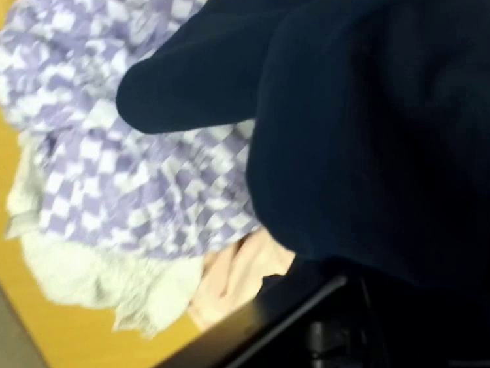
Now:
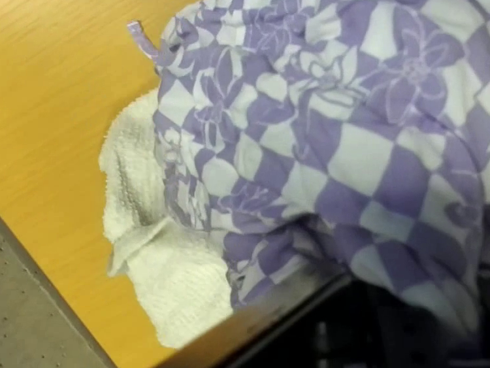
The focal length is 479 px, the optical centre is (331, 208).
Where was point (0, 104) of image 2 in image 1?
out of view
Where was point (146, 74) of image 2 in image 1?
hidden
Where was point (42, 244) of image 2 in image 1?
out of view
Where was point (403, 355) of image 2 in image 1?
on the gripper
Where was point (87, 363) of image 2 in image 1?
out of view
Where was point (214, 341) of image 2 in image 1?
on the gripper
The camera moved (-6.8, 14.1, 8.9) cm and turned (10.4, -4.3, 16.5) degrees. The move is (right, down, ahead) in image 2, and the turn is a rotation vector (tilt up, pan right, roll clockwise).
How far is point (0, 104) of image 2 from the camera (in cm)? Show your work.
Match in image 1: out of view, so can't triangulate
Depth ~ 36.1 cm
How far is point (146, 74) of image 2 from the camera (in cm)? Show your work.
Match in image 1: hidden, so can't triangulate
Depth ~ 35.4 cm
